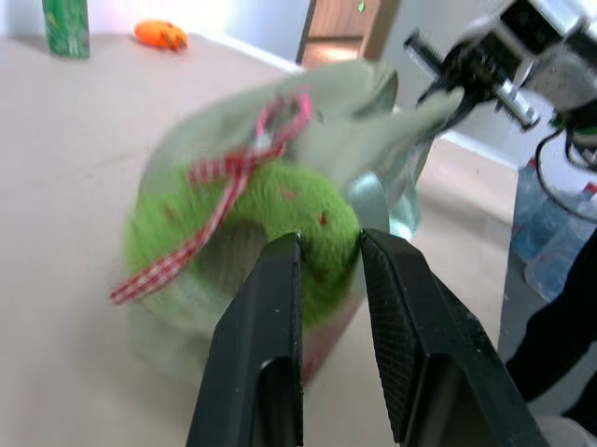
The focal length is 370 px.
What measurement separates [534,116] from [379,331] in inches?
9.92

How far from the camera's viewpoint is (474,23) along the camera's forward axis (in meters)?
0.263

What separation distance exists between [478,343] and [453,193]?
46.0 centimetres

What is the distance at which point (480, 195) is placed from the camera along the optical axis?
0.502m

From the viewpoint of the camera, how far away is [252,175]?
106 mm

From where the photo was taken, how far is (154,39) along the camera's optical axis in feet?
2.233

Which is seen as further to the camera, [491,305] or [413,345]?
[491,305]

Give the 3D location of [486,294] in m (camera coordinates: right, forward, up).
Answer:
(0.161, 0.320, -0.063)

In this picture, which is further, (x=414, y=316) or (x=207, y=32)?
(x=207, y=32)

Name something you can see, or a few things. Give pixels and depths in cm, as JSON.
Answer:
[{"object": "keychain", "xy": [281, 223], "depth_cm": 10.0}]

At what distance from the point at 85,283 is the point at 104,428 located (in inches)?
3.79

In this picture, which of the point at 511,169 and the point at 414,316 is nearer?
the point at 414,316

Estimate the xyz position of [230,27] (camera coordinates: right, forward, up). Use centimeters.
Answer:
(-18.6, 94.1, 50.9)

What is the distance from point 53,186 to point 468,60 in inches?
13.16

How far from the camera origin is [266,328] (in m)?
0.062

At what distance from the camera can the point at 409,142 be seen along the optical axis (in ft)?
0.511

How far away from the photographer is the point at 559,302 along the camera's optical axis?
3.082 ft

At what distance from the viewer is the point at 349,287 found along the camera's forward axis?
10.4 centimetres
